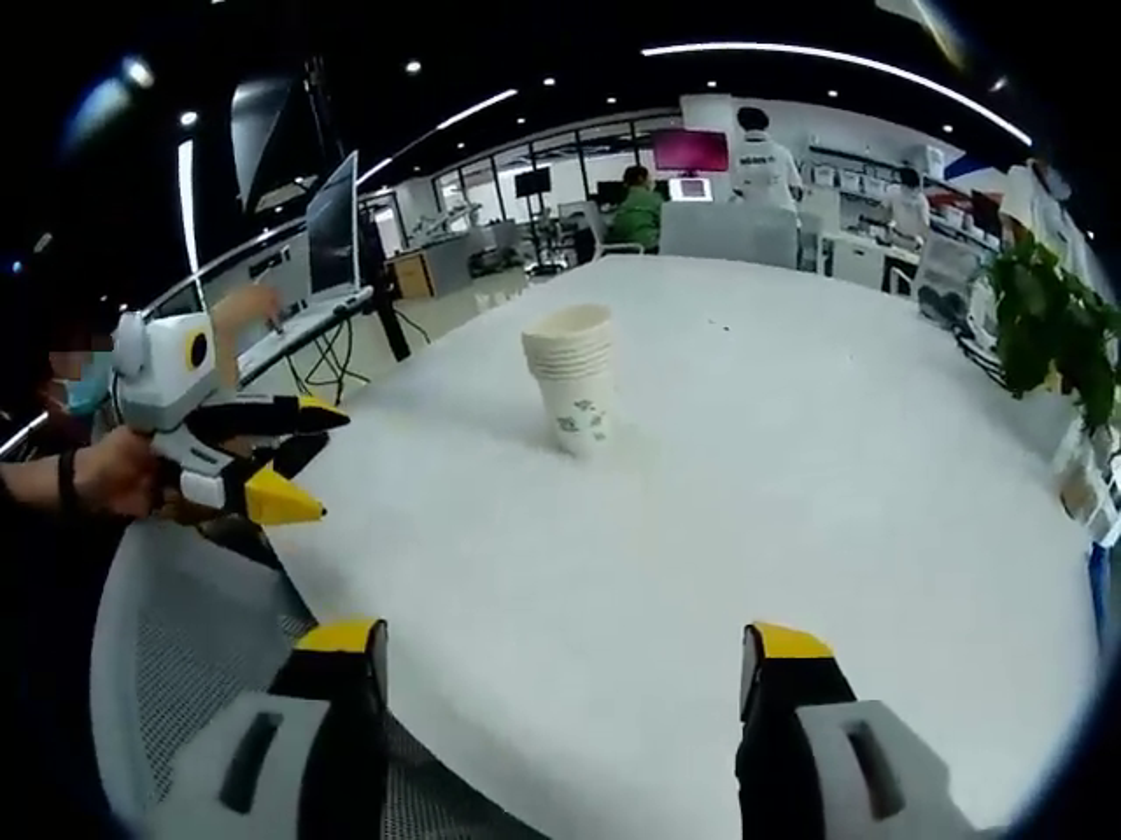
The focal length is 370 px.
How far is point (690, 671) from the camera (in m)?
0.169
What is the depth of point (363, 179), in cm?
391.2
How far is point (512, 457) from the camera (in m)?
0.347
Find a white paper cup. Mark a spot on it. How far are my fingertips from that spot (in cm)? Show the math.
Where the fingertips would meet: at (593, 597), depth ≈ 12.8 cm
White paper cup: at (578, 403), depth ≈ 28.8 cm
Ahead = object depth − fingertip depth = 28.8 − 12.8 = 16.0 cm
Right of the fingertips ≈ 0.1 cm
Down from the fingertips ≈ -9.0 cm
Distance = √(ahead² + right² + down²) = √(16.0² + 0.1² + (-9.0)²) = 18.4 cm
